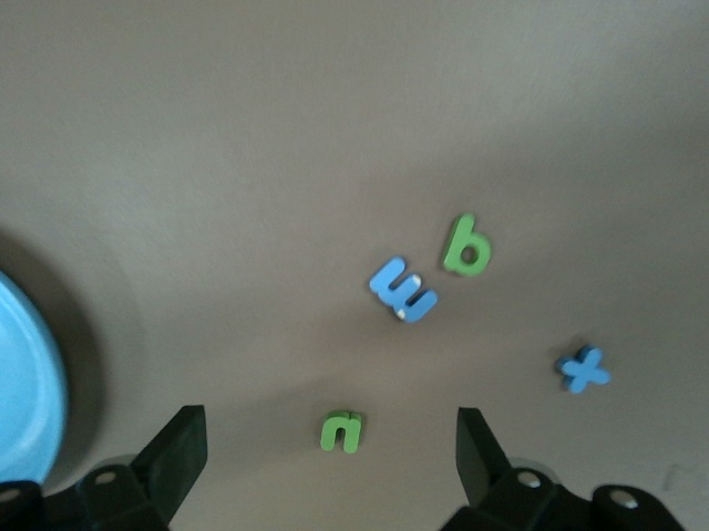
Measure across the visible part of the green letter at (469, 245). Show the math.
True size ≈ 2.4 cm
Edge pixels: (450, 239), (490, 252)
Apparent size = √((490 − 450)² + (252 − 239)²) = 42 px
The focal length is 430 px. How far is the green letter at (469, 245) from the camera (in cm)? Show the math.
Depth = focal length × true size ÷ apparent size = 430 × 2.4 ÷ 42 = 24.6 cm
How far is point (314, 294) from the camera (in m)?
0.255
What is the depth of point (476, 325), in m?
0.260
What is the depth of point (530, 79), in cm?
23.4
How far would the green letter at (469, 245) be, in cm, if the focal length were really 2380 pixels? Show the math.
Depth = focal length × true size ÷ apparent size = 2380 × 2.4 ÷ 42 = 136.0 cm
